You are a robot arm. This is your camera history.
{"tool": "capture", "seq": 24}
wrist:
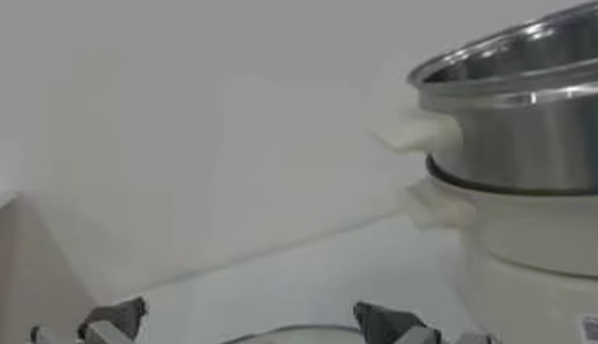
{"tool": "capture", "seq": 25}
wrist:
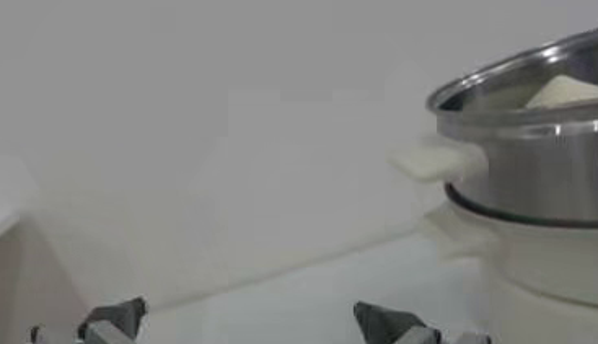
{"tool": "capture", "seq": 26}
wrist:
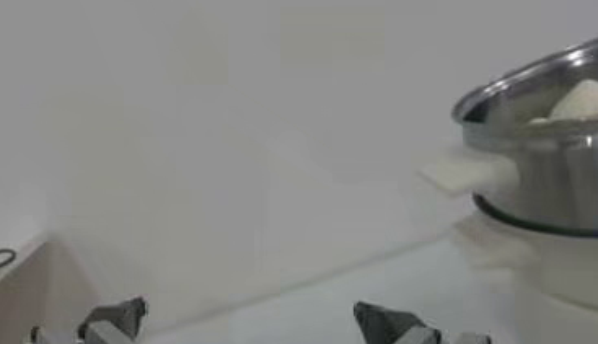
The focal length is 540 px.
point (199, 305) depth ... 751 mm
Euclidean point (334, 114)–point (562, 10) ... 304 mm
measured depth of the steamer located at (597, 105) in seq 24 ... 303 mm
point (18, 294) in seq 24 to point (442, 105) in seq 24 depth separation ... 358 mm
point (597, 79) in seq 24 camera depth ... 299 mm
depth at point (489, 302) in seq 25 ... 455 mm
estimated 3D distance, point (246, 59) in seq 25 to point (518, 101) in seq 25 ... 322 mm
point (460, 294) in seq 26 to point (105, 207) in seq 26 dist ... 459 mm
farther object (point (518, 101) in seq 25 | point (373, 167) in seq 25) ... Point (373, 167) in seq 25
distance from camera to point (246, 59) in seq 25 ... 683 mm
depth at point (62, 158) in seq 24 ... 698 mm
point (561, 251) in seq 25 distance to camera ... 355 mm
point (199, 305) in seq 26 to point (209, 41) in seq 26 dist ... 365 mm
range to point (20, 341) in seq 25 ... 736 mm
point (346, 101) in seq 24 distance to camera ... 718 mm
